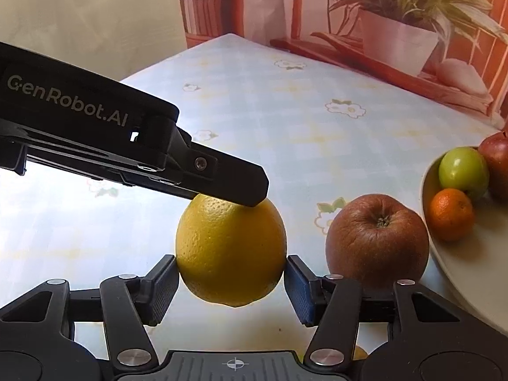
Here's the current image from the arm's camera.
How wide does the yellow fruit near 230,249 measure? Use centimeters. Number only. 5
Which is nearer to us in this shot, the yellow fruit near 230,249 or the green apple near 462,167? yellow fruit
